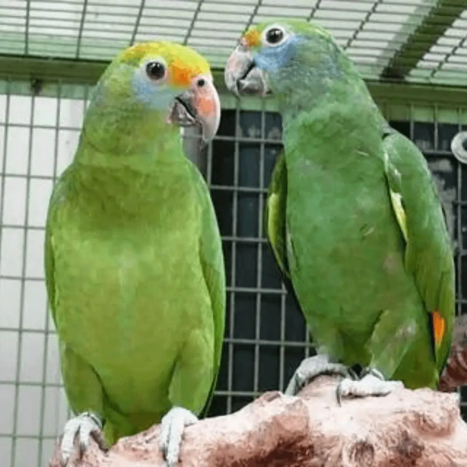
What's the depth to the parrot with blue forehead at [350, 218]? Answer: 95.0 cm
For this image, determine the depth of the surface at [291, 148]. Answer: 97.6 cm
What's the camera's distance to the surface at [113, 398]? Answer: 95.4 cm
